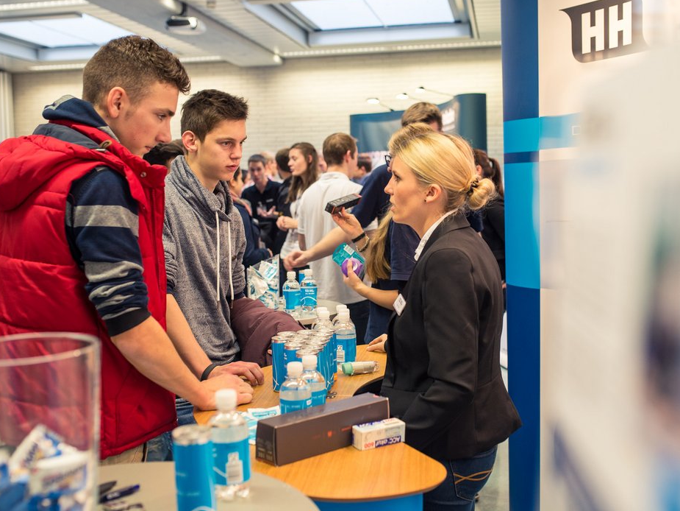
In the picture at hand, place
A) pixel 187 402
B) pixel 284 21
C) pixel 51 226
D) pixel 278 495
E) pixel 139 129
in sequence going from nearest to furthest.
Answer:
pixel 278 495 → pixel 51 226 → pixel 139 129 → pixel 187 402 → pixel 284 21

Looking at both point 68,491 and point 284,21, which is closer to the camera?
point 68,491

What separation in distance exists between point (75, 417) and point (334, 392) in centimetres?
142

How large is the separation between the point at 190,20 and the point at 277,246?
3.16 meters

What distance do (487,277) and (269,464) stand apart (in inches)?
30.2

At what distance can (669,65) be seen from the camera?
6.25 feet

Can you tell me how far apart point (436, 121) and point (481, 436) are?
7.18ft

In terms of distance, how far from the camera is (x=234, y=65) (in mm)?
12509

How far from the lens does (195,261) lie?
2351mm

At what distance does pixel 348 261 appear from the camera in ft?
9.87

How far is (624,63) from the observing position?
2068mm

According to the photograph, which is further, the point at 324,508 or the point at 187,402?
the point at 187,402

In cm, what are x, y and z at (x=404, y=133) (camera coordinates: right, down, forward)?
(22, -41, 228)

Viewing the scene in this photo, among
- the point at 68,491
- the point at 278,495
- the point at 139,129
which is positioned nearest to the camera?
the point at 68,491

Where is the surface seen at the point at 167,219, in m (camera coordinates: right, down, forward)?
(-0.58, -0.12, 2.33)

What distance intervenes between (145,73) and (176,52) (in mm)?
10646

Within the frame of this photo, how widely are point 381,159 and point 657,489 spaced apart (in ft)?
27.3

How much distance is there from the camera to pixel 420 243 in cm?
209

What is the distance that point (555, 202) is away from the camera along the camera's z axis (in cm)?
236

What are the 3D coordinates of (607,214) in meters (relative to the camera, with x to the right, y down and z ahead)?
(0.84, -0.13, 2.13)

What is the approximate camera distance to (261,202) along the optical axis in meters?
7.99

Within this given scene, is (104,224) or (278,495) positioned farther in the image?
(104,224)

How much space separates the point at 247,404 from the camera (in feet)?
6.77
